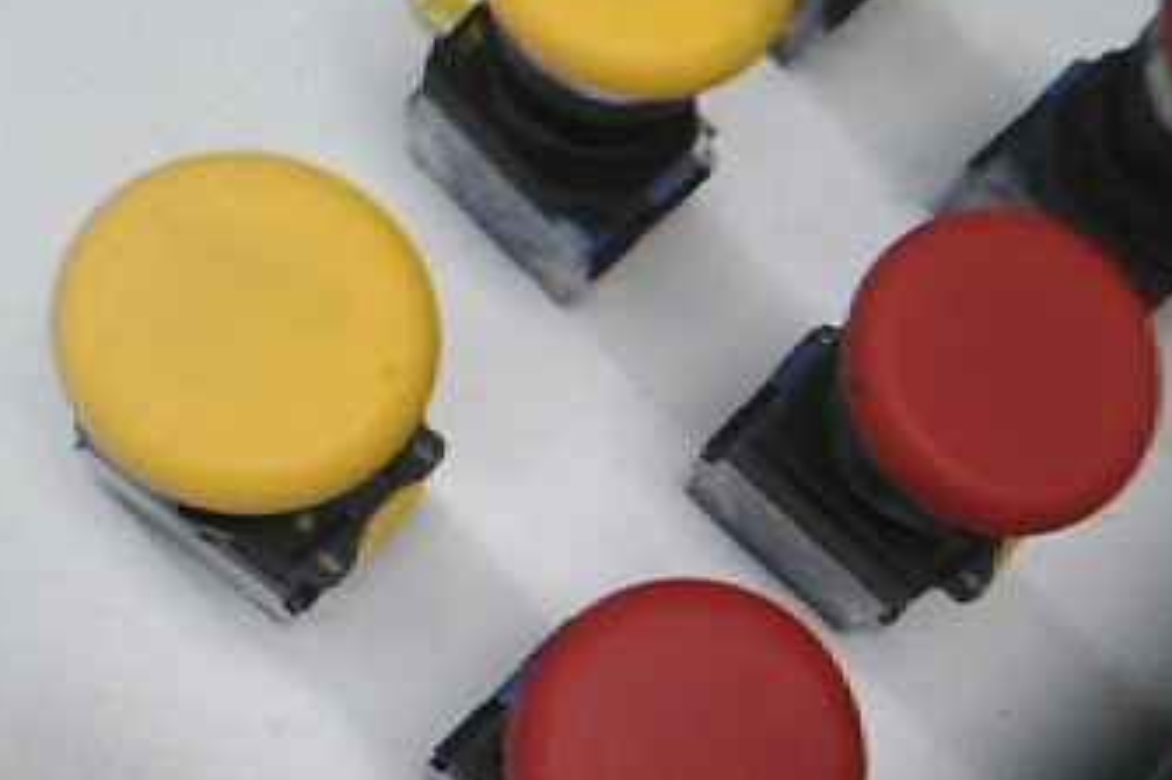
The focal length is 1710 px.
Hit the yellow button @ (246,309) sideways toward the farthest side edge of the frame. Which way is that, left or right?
Right.
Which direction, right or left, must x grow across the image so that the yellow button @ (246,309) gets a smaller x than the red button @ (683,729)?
Right.
